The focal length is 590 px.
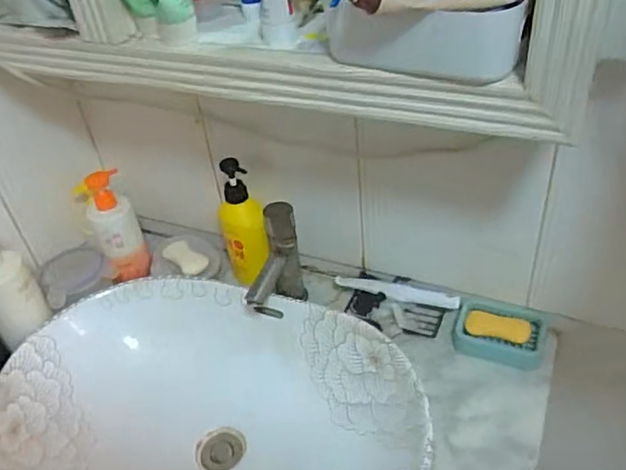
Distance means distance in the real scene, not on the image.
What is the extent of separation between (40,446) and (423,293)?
574mm

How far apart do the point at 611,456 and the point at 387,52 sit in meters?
0.787

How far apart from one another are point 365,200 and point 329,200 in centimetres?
6.5

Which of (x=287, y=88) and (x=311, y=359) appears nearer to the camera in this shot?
(x=287, y=88)

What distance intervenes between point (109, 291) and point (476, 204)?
57.0 centimetres

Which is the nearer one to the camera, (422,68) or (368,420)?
(422,68)

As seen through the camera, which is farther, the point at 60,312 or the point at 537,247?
the point at 60,312

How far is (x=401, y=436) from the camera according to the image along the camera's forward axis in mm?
723

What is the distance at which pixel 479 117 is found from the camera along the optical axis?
523 millimetres

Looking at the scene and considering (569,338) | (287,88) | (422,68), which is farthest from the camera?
(569,338)

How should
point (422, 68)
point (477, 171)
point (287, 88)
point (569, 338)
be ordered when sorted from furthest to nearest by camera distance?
point (569, 338), point (477, 171), point (287, 88), point (422, 68)

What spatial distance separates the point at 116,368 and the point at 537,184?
653mm

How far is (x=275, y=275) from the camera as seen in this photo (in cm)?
85.2

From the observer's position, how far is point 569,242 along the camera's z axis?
2.517 ft

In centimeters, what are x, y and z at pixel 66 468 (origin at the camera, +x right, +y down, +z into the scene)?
(-32.7, 31.0, 78.6)

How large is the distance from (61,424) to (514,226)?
68.4 centimetres

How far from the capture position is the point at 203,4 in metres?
0.697

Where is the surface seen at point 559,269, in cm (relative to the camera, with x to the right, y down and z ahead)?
(33.8, 4.7, 79.6)

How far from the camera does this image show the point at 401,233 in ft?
2.851

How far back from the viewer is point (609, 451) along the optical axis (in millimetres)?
938

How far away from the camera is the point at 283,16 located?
59.0cm

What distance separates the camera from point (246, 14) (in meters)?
0.691

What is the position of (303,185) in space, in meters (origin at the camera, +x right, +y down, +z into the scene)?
(-0.015, -0.075, 0.888)
